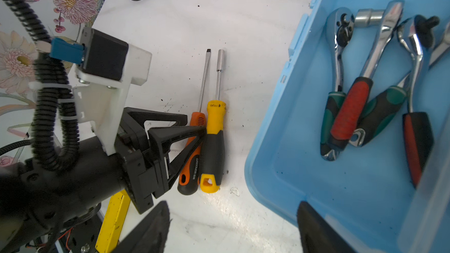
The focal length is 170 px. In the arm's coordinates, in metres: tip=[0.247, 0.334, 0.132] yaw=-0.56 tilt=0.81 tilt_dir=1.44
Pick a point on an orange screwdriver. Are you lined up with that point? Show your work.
Orange screwdriver: pixel (188, 186)
Where the gripper would land if lowered vertically: (253, 197)
Gap right in the image ≈ -0.097 m
Gap up in the image ≈ -0.001 m
Image right, in the arm's axes = (cos(yaw), sin(yaw)) = (cos(-0.56), sin(-0.56)) = (0.847, -0.531)
Image up, in the arm's axes = (-sin(yaw), cos(yaw)) = (0.531, 0.847)
Move = gap right × image right + gap up × image up = -0.097 × (0.847, -0.531) + (-0.001) × (0.531, 0.847) = (-0.083, 0.051) m
New position = tip + move = (0.247, 0.334) + (-0.083, 0.051) = (0.164, 0.385) m
Length of the move = √((-0.083)² + 0.051²) = 0.097 m
Lined up (within 0.02 m)? 0.097 ≥ 0.02, so no
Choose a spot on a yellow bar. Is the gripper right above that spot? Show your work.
Yellow bar: pixel (120, 201)
Where the gripper would land if lowered vertically: (253, 197)
Gap right in the image ≈ -0.235 m
Gap up in the image ≈ -0.030 m
Image right, in the arm's axes = (cos(yaw), sin(yaw)) = (cos(-0.56), sin(-0.56)) = (0.847, -0.531)
Image up, in the arm's axes = (-sin(yaw), cos(yaw)) = (0.531, 0.847)
Move = gap right × image right + gap up × image up = -0.235 × (0.847, -0.531) + (-0.030) × (0.531, 0.847) = (-0.215, 0.099) m
New position = tip + move = (0.247, 0.334) + (-0.215, 0.099) = (0.032, 0.433) m
Length of the move = √((-0.215)² + 0.099²) = 0.237 m
Lined up (within 0.02 m)? 0.237 ≥ 0.02, so no
